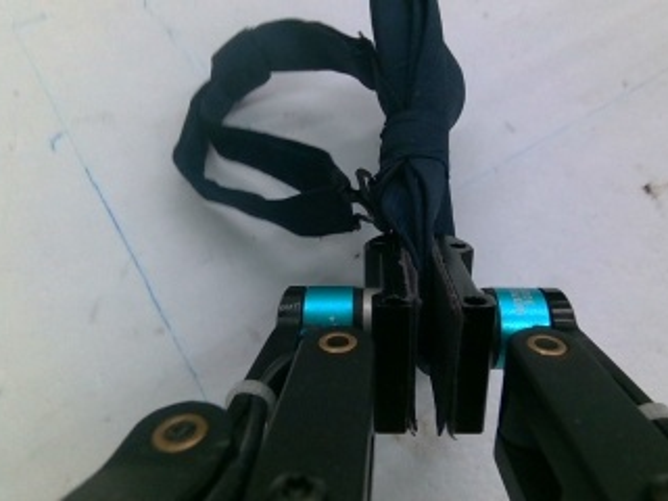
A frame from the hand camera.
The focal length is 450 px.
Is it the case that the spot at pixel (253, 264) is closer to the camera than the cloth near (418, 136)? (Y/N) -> N
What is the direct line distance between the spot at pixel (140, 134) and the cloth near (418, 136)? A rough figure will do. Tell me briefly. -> Best guess: 11 centimetres.
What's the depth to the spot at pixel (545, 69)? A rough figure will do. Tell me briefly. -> 19 centimetres from the camera.
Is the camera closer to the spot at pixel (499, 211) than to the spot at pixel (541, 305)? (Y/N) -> N
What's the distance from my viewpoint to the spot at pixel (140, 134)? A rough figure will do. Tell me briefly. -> Estimated at 17 centimetres.
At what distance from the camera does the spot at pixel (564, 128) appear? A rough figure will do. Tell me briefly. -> 18 centimetres.
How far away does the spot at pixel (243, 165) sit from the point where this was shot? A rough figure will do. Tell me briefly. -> I'd estimate 17 centimetres.
